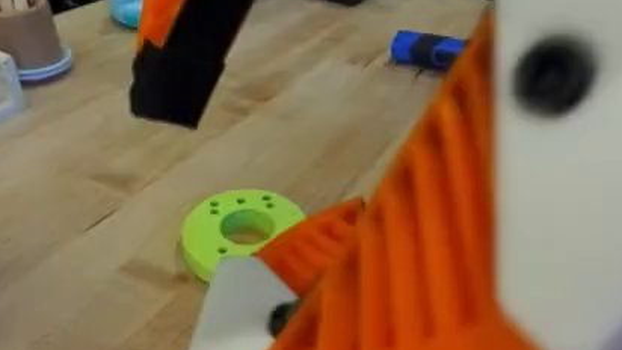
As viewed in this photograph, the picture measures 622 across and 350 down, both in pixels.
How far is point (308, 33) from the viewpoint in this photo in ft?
2.36

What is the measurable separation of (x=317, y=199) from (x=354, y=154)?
0.252 ft

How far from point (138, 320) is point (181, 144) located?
0.19 m

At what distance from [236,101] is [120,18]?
0.21m

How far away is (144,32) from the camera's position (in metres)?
0.19

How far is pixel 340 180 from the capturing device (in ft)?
1.54

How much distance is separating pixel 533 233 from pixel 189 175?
0.41 metres

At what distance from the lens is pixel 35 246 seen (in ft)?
1.27

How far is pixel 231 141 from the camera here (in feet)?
1.66

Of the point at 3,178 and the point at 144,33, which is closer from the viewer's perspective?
the point at 144,33

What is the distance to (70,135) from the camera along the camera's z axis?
0.49 meters

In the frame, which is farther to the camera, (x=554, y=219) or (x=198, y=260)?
(x=198, y=260)

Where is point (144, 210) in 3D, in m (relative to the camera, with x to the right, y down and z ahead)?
(-0.124, 0.027, 0.424)

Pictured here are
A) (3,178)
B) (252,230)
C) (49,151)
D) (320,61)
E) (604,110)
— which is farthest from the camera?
(320,61)

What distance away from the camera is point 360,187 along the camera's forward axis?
465mm

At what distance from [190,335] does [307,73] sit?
0.37 m

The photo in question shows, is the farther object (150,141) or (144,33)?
(150,141)

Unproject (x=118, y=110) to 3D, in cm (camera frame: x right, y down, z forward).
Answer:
(-17.9, -6.0, 53.3)

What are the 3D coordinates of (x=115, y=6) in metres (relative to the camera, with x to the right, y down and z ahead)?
(-0.223, -0.193, 0.658)

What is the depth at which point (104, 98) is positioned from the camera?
0.55 m

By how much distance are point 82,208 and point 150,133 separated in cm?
11.0

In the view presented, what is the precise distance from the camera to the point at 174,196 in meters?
0.44

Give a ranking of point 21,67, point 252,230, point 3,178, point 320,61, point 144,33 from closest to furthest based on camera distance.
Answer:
point 144,33 < point 252,230 < point 3,178 < point 21,67 < point 320,61
